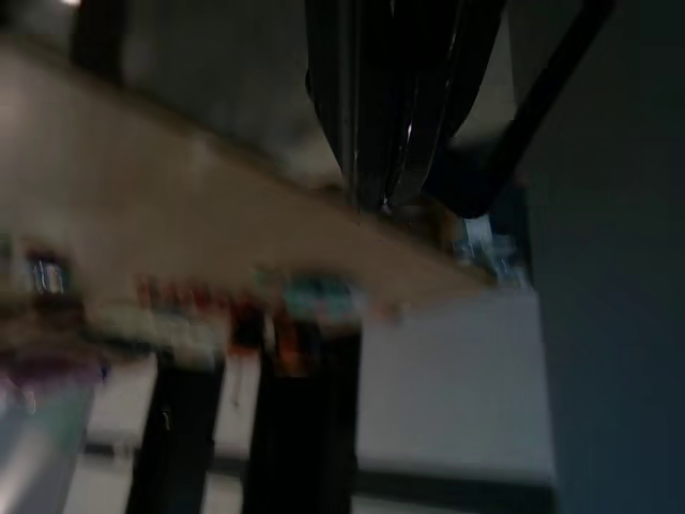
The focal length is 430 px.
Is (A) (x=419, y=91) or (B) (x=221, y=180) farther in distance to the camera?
(B) (x=221, y=180)

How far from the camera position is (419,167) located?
3.28 inches

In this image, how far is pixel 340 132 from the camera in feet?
0.260

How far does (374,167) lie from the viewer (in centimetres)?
8.3

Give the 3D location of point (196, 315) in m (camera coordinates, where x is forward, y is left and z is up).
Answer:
(0.828, 0.290, -0.107)

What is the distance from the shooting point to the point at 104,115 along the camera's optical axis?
30.2 cm

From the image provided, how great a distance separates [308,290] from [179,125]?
0.318 m

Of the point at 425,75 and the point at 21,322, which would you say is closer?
the point at 425,75

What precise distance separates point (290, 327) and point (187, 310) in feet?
0.651

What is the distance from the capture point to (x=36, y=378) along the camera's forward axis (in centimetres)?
106.3

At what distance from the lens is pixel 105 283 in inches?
26.91

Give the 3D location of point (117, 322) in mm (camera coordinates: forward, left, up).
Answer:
(914, 493, -136)

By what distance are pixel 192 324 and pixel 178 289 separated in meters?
0.233

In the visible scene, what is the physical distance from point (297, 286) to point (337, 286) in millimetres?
57

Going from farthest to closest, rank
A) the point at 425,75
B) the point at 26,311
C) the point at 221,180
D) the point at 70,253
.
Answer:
the point at 26,311 → the point at 70,253 → the point at 221,180 → the point at 425,75

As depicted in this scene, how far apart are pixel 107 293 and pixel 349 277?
1.479 ft

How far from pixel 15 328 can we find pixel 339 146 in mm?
1007

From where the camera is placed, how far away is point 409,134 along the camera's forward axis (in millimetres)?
74

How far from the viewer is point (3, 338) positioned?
0.882 m

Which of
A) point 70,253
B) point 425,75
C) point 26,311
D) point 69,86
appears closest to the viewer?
point 425,75

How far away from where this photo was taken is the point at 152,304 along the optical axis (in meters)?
0.782

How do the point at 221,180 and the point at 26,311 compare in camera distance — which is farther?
the point at 26,311

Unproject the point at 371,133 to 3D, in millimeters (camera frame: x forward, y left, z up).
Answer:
(75, -5, 22)
